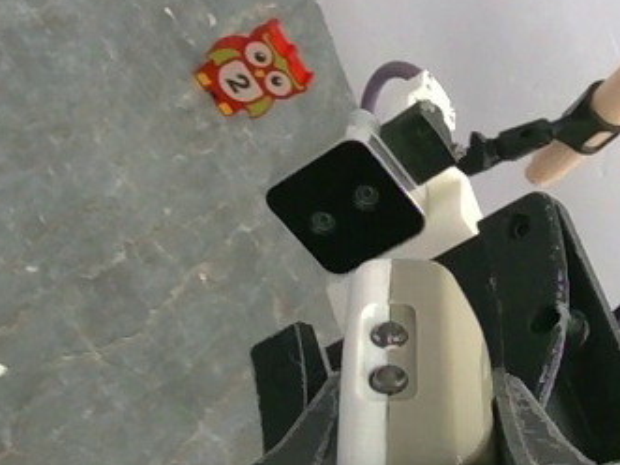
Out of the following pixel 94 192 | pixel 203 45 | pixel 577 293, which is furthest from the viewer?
pixel 203 45

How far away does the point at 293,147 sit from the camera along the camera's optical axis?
65.9 cm

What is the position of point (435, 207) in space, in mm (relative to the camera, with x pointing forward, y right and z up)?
(266, 42, 8)

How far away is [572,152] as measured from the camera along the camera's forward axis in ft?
2.004

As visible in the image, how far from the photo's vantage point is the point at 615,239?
753 millimetres

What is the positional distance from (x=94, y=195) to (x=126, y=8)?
0.142m

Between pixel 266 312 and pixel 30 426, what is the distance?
204 millimetres

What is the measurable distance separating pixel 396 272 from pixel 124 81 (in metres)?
0.426

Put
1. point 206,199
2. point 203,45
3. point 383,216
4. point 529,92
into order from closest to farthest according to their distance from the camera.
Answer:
point 383,216 < point 206,199 < point 203,45 < point 529,92

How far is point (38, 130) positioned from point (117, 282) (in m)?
0.088

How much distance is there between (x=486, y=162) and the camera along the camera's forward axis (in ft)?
1.950

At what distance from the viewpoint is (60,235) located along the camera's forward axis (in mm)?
438

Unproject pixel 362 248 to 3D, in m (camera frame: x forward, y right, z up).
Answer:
(0.269, 0.018, -0.006)

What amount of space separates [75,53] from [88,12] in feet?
0.117

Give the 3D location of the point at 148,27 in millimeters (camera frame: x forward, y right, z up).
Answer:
(554, -101, 132)

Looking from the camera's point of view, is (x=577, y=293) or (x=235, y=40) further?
(x=235, y=40)

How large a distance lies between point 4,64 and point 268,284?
216 mm

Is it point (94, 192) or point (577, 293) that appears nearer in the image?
point (577, 293)

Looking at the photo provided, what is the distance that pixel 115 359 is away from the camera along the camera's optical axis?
0.440 meters

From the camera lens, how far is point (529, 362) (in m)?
0.194

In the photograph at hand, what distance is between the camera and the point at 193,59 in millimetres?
583

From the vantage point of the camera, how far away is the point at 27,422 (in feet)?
1.267

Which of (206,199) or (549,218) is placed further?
(206,199)
